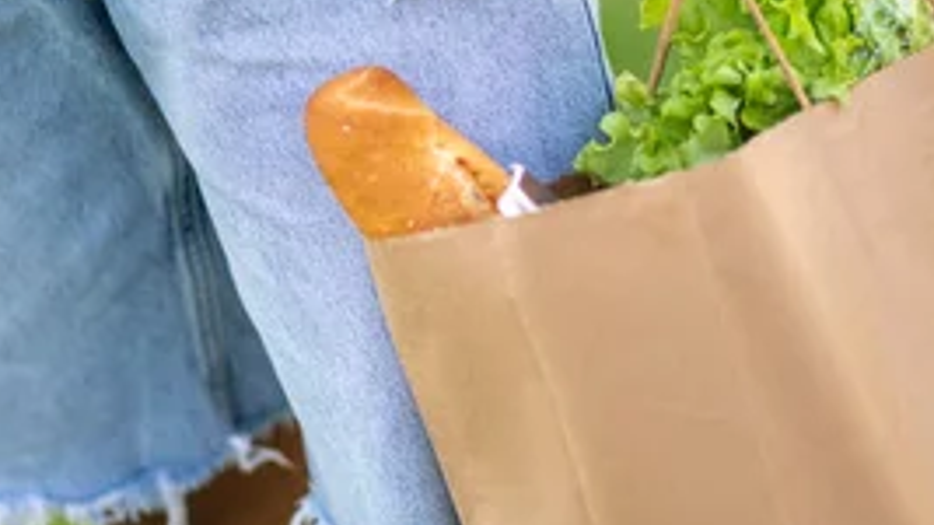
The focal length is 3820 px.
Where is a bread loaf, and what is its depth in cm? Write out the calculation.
Position in the image: (397, 159)
Edges: (313, 99), (494, 215)
Span in the image = sqrt((494 - 313)**2 + (215 - 99)**2) = 215 px
Actual span ~ 8.5 cm
Distance = focal length * actual span / span in the image = 3820 * 8.5 / 215 = 151.0 cm
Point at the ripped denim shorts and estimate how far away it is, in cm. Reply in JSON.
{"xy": [145, 103], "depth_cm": 169.9}
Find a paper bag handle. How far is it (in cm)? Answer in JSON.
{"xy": [757, 8], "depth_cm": 150.6}
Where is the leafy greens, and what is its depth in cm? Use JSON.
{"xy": [736, 61], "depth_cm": 152.7}
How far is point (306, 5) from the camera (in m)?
1.546
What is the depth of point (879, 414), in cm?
147.0
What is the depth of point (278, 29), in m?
1.552
